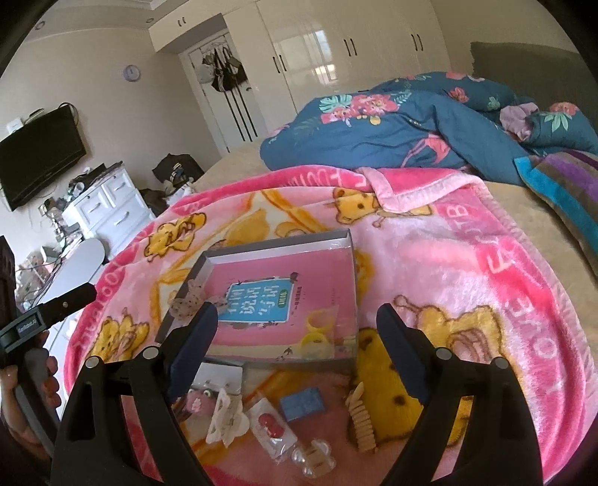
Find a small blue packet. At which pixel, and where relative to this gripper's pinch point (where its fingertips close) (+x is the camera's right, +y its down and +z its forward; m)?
(303, 404), offset (0.005, 0.126, 0.065)

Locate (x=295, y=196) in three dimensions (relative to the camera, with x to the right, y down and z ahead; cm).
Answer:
(-0.5, -12.2, 55.9)

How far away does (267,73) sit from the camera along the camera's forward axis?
2.016 metres

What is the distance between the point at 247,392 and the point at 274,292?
16.4 centimetres

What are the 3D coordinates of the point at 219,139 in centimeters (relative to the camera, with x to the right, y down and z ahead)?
(-119.4, -164.0, 312.8)

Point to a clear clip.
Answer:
[314,458]

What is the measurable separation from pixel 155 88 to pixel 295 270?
2.914 metres

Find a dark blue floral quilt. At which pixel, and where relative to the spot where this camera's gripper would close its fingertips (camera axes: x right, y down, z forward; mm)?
(392, 123), offset (234, -339, 345)

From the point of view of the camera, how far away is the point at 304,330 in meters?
0.293

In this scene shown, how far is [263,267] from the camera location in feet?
1.381

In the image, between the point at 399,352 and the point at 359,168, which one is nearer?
the point at 399,352

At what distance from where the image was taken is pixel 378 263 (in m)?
0.341

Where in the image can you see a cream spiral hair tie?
(360, 422)

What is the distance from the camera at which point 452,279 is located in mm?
269

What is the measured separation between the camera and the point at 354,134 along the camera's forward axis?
0.506 m

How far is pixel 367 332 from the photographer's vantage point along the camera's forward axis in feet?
0.875

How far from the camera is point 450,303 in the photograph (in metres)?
0.245

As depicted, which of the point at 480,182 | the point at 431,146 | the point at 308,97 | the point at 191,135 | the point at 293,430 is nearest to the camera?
the point at 293,430

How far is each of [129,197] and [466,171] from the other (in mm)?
1865

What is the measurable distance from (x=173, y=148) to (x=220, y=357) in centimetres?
273.2
